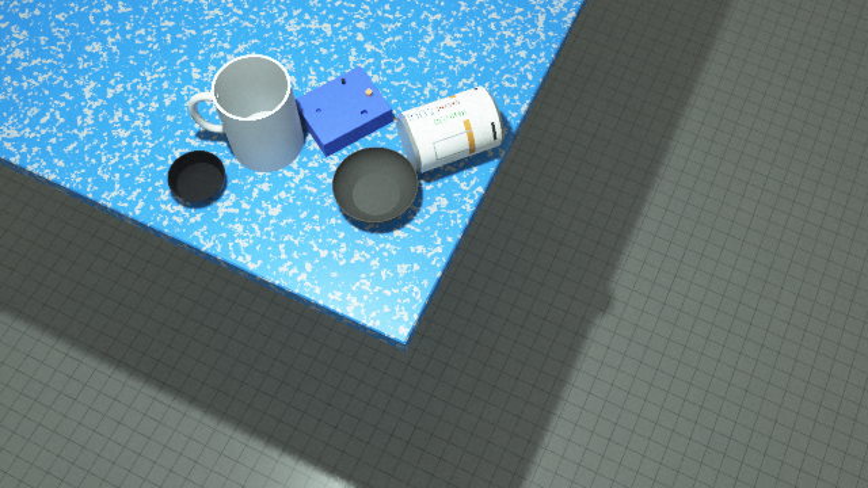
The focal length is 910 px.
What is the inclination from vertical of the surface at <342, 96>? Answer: 90 degrees.
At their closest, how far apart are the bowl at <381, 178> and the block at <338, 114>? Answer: 0.027 m.
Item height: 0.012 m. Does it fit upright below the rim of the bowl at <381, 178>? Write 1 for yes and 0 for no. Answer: 1
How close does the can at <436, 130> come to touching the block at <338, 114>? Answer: 0.022 m.
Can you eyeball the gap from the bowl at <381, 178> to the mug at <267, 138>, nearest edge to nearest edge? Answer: 0.060 m.
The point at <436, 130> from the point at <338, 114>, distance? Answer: 0.134 m.
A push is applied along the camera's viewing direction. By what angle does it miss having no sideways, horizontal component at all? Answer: 25 degrees.
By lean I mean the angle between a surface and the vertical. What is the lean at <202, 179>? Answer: 90 degrees.
